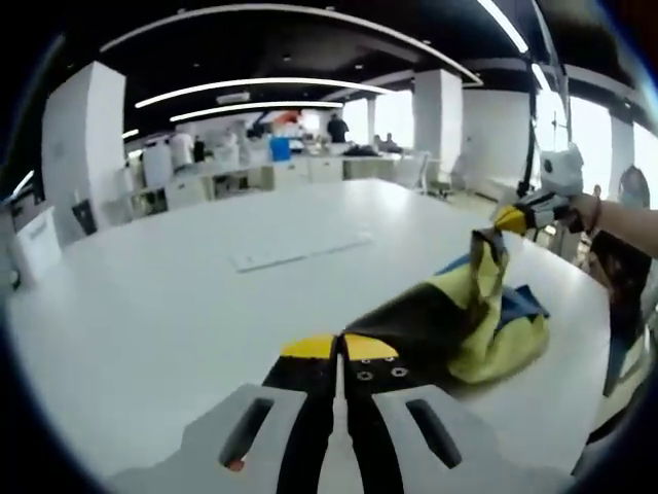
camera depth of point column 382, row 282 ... 342 millimetres
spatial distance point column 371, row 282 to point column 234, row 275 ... 236 millimetres
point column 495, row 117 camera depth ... 3080 millimetres
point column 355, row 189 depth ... 920 millimetres
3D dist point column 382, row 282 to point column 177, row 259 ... 436 millimetres
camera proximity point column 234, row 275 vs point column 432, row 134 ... point column 234, row 275
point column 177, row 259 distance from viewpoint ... 393 millimetres
